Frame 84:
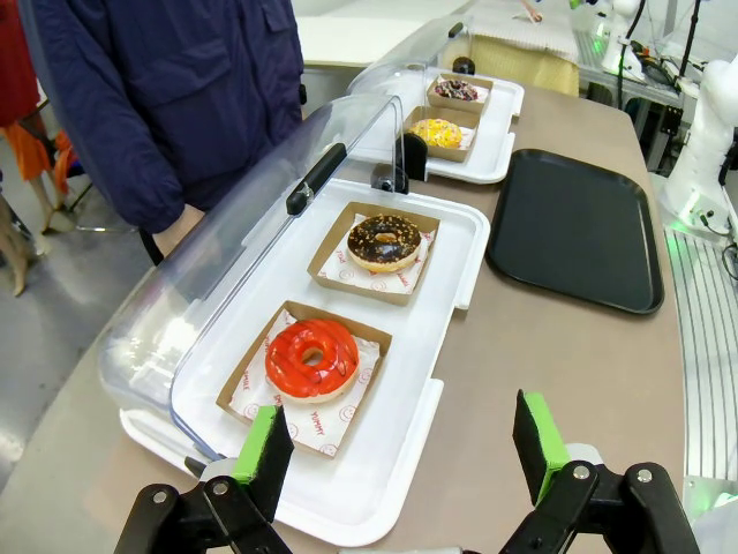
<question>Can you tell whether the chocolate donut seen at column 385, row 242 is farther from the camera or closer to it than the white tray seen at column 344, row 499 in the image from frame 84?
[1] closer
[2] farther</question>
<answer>2</answer>
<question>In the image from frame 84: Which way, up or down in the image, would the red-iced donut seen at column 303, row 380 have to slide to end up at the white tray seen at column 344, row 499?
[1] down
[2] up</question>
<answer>1</answer>
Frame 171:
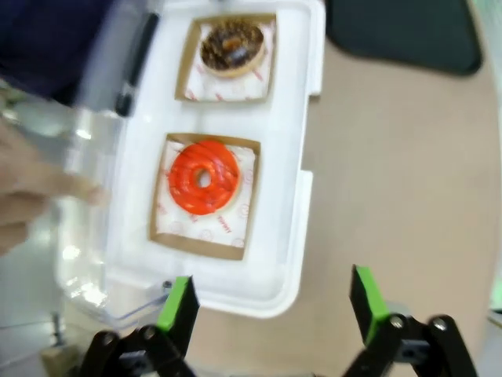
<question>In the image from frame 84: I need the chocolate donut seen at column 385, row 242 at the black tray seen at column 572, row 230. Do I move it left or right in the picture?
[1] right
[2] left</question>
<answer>1</answer>
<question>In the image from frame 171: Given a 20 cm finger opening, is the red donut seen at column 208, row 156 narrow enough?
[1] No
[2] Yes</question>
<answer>2</answer>
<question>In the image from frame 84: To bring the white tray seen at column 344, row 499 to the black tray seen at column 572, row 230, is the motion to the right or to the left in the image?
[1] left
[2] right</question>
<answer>2</answer>
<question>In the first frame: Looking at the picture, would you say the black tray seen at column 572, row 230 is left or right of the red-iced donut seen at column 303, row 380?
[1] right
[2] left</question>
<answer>1</answer>
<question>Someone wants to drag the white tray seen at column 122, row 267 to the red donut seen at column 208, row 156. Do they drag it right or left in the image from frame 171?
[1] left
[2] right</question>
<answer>2</answer>
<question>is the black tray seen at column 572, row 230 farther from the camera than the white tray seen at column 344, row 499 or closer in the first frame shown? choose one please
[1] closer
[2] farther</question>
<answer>2</answer>
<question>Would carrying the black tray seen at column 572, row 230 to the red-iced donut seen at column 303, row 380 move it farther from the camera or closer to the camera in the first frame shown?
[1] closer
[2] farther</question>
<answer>1</answer>
